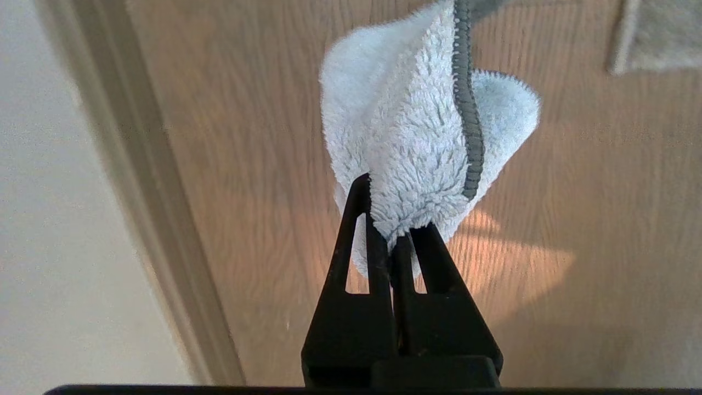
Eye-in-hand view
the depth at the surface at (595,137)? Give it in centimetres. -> 30.8 centimeters
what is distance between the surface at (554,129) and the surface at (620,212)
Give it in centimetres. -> 11.1 centimeters
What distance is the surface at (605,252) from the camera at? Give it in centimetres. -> 36.1 centimeters
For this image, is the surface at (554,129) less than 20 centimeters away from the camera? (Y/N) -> N
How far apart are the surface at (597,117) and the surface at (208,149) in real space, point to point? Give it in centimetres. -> 35.6 centimeters
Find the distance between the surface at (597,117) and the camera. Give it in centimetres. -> 29.9 centimeters
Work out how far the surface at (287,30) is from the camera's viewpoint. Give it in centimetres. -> 29.8 centimeters
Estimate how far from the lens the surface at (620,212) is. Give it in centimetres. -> 33.8 centimeters
